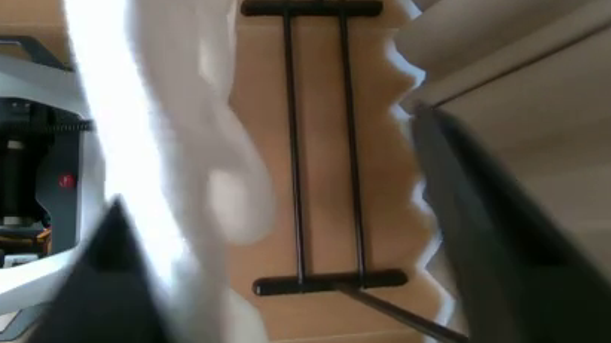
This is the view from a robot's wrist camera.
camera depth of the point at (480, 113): 43.0 inches
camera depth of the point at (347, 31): 51.1 inches
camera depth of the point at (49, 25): 44.3 inches
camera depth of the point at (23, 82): 36.3 inches
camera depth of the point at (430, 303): 51.8 inches
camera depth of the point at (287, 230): 48.9 inches
